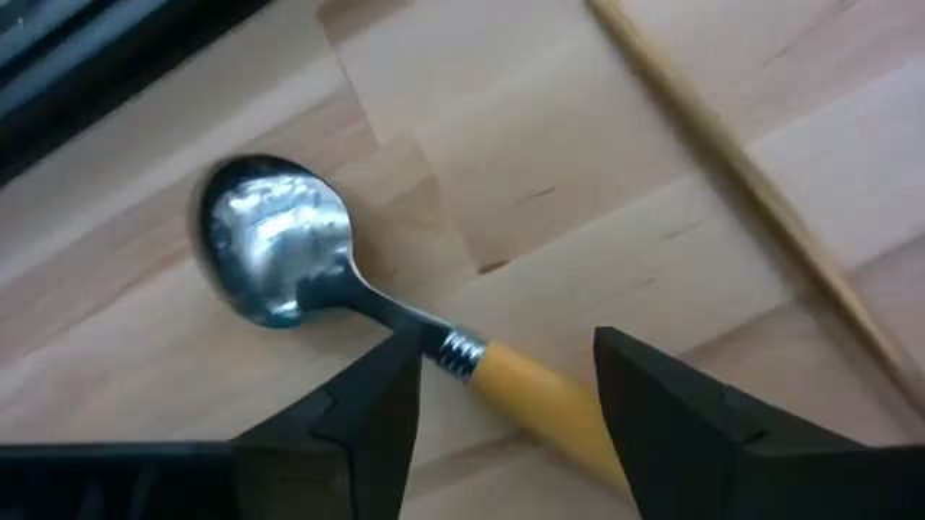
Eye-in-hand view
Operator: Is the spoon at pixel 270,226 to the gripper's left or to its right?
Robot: left
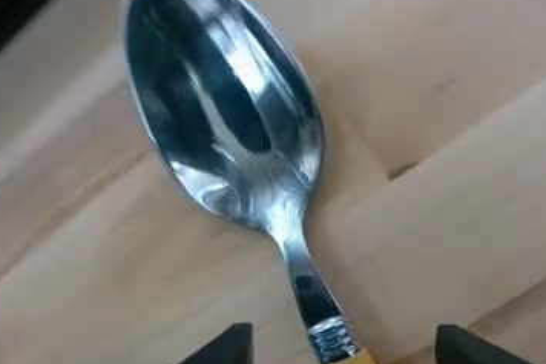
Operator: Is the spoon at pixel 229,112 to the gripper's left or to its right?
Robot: left
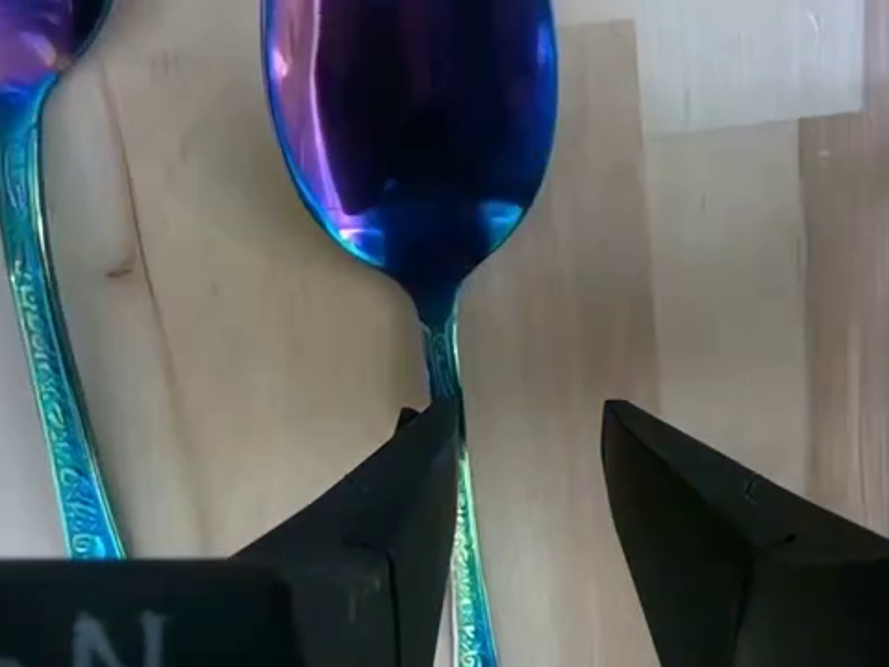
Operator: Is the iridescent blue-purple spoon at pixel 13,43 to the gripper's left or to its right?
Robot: left
